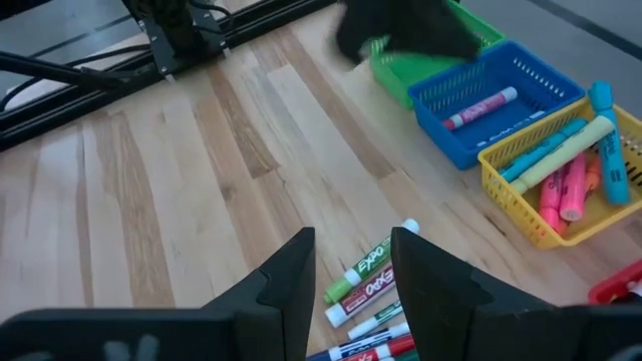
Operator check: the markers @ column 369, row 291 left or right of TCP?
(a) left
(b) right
(b)

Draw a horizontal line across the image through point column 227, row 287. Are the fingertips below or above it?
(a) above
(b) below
(a)

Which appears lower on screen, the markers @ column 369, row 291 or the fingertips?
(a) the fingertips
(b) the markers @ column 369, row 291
(b)

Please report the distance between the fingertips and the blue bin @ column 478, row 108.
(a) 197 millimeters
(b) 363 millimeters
(b)

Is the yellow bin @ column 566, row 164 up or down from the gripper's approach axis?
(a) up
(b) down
(b)

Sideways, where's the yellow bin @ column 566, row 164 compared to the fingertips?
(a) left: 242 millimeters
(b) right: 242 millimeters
(b)

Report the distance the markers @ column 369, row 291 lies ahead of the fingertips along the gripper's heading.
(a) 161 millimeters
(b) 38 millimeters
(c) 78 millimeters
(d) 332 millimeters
(a)

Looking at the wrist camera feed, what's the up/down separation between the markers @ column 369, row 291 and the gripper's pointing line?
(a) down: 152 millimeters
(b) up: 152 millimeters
(a)

